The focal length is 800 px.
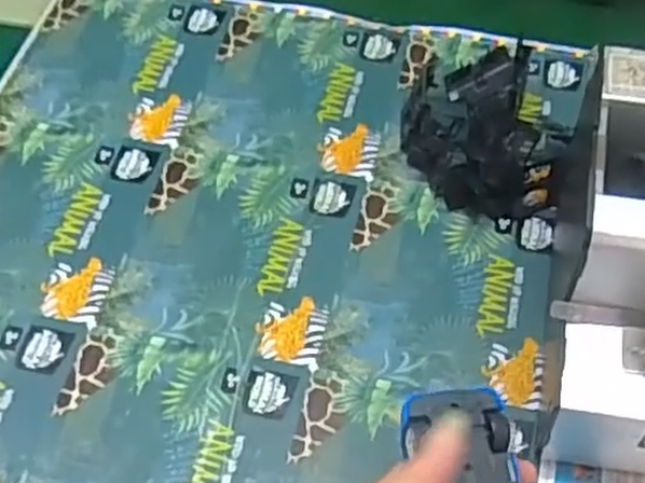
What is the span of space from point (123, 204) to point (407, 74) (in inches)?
8.85

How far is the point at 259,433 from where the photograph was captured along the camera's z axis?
1.503 feet

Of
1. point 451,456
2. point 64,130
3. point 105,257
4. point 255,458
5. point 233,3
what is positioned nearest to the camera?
point 451,456

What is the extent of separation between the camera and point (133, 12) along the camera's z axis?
664 mm

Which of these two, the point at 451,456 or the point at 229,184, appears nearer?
the point at 451,456

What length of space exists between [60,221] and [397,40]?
11.02 inches

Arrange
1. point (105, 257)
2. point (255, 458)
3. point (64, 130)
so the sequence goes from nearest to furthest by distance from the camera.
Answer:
point (255, 458) → point (105, 257) → point (64, 130)

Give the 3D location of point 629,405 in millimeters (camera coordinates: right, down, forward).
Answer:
(148, 79, 365)

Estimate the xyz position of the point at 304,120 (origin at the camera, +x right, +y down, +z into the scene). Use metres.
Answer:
(-0.011, -0.086, 0.588)

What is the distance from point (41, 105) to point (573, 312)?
0.423m

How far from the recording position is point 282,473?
0.444 meters

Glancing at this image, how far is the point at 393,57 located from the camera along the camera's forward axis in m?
0.615

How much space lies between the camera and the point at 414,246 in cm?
51.9

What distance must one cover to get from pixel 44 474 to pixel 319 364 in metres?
0.163

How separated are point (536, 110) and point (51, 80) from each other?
1.183 feet

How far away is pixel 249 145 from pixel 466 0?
230 millimetres

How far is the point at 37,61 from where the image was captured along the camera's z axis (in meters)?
0.644

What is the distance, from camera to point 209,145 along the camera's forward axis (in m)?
0.584

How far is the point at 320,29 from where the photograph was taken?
63.7 centimetres

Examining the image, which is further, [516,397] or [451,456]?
[516,397]

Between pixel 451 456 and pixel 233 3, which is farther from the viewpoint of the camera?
pixel 233 3

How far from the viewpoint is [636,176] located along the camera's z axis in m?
0.435

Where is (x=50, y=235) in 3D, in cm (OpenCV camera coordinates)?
(-17.6, -0.2, 55.1)
